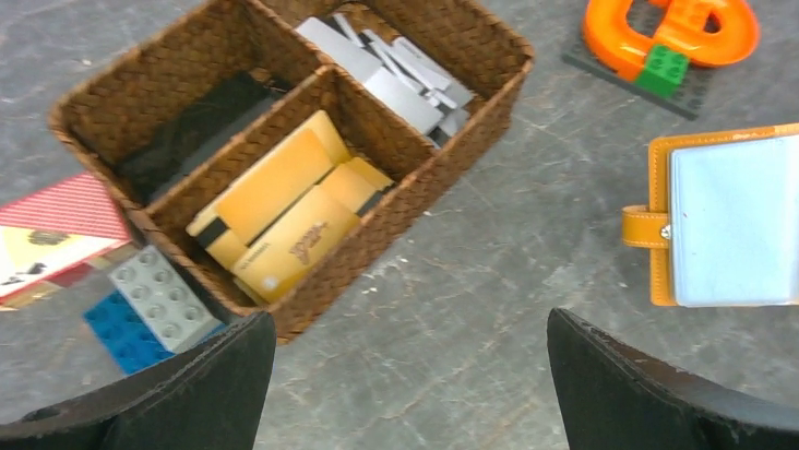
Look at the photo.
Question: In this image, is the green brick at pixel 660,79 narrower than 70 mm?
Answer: Yes.

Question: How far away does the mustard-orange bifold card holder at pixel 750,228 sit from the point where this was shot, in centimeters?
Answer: Estimated at 24.9 cm.

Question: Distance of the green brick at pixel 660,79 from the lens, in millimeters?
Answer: The camera is 386 mm from the green brick at pixel 660,79.

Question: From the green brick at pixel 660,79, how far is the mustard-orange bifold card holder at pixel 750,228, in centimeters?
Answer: About 19.3 cm.

